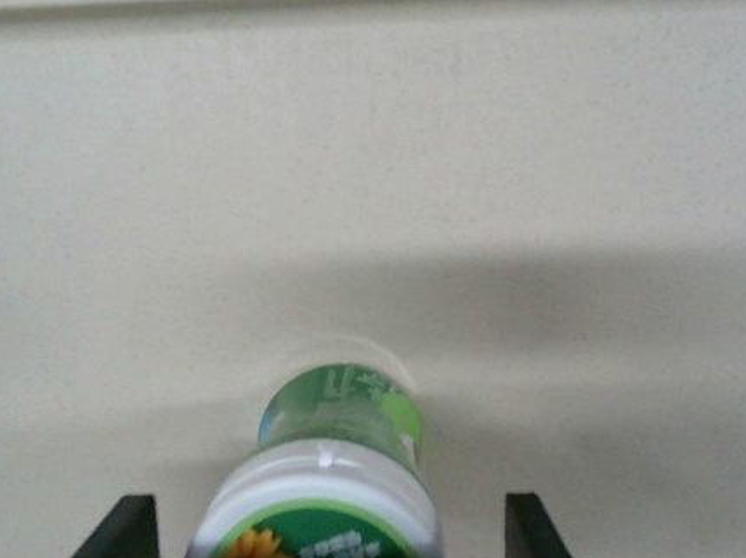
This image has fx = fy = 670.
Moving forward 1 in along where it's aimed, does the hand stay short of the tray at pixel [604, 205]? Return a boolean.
true

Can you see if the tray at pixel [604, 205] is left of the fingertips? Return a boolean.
false

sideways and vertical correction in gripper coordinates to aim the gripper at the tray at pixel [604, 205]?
3.1 in to the right and 2.7 in up

